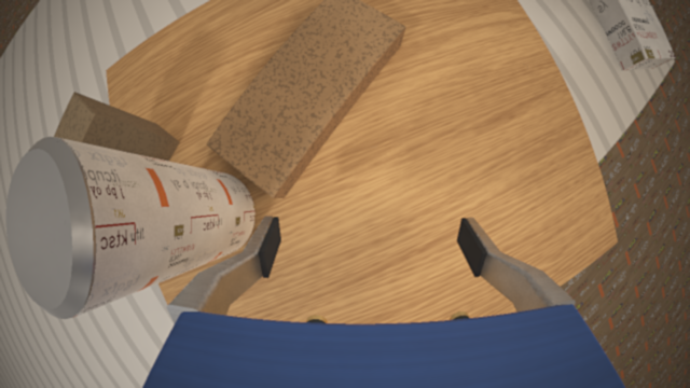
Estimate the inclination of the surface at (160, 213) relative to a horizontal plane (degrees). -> 90°
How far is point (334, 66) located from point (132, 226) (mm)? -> 130 millimeters
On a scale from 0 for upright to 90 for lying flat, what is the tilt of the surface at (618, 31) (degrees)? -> 0°
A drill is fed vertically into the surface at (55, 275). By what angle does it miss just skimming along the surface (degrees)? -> 90°
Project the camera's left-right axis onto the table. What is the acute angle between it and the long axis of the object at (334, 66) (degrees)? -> 54°
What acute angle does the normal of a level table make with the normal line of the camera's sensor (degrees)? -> 2°
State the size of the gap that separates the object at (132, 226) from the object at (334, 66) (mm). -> 8 millimeters
